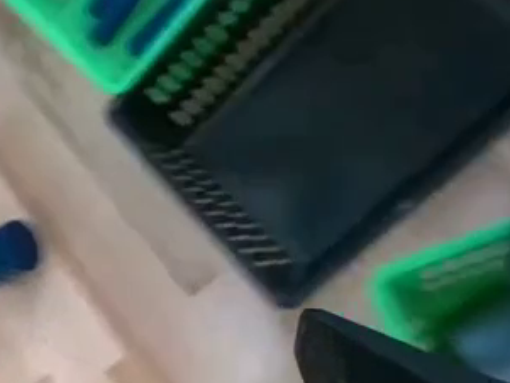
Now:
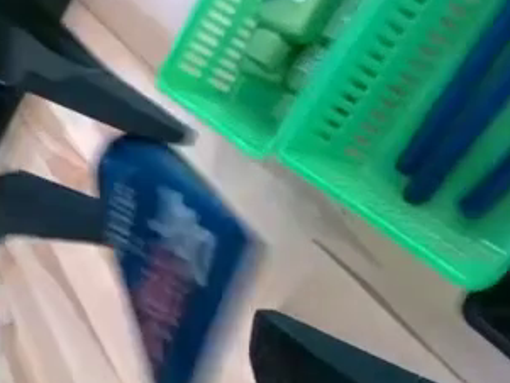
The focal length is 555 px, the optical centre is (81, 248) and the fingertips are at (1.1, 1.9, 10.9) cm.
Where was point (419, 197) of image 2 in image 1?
[105, 38]
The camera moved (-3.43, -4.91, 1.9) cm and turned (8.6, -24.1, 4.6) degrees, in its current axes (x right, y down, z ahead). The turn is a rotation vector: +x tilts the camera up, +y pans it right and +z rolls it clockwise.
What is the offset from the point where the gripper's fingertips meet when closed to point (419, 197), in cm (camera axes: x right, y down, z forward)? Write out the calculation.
Match in image 1: (105, 38)
Lens distortion: small
Corrected for the turn = (105, 38) rotated by (-8.6, 24.1, -4.6) degrees = (336, 102)
Disparity in y = 102 - 197 = -95 px
Pixels from centre = 102 - 248 = -146 px
Depth = (focal length * move down - pixels from centre * move ahead) / disparity = (555 * (-4.91) - (-146) * 1.9) / (-95) = (-2725.05 - (-277.4)) / (-95) = -2447.65 / (-95) = 25.8 cm
Right of the camera: about 15.9 cm
Down from the camera: about -2.4 cm
From the fingertips = (right, down, depth) - fingertips = (15.9, -2.4, 25.8) - (1.1, 1.9, 10.9) = (14.8, -4.3, 14.9) cm
Would the fingertips close on that exact spot? no
